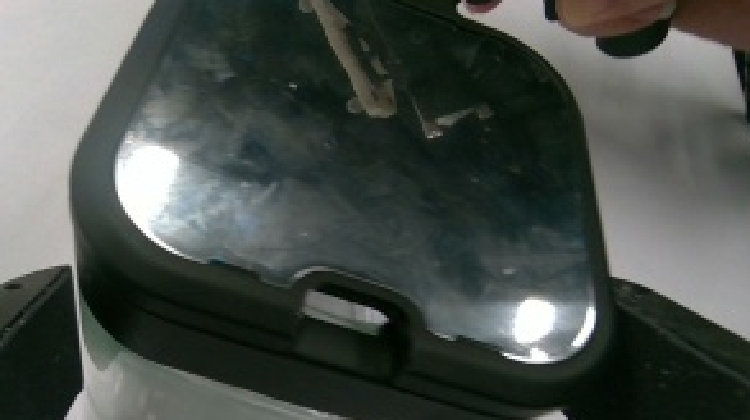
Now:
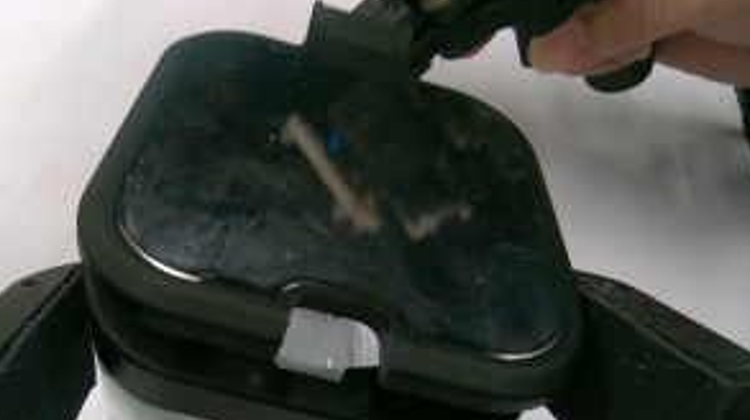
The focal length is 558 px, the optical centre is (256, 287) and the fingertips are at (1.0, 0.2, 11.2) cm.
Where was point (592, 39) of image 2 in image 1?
out of view
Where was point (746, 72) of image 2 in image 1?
out of view
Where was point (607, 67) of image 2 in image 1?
[626, 27]
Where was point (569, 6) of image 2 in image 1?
out of view
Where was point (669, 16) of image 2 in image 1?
out of view
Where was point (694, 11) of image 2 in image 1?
out of view
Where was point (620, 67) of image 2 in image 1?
[640, 28]
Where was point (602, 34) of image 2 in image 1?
out of view
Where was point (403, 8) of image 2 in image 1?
out of view
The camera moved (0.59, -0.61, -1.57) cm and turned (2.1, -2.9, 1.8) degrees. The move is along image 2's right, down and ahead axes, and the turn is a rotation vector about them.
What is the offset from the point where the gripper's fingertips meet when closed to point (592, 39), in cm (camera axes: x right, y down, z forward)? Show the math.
Match in image 1: out of view, so can't triangulate
Depth ≈ 16.8 cm
Right of the camera ≈ 10.3 cm
Down from the camera ≈ -7.5 cm
Offset = (right, down, depth) − fingertips = (10.3, -7.5, 16.8) − (1.0, 0.2, 11.2) = (9.3, -7.7, 5.6) cm
Between the fingers? no
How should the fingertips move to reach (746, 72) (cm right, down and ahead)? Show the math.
Match in image 1: out of view, so can't triangulate
Depth ≈ 19.8 cm
Right of the camera ≈ 17.6 cm
Down from the camera ≈ -7.7 cm
Offset = (right, down, depth) − fingertips = (17.6, -7.7, 19.8) − (1.0, 0.2, 11.2) = (16.6, -7.9, 8.6) cm
Between the fingers? no
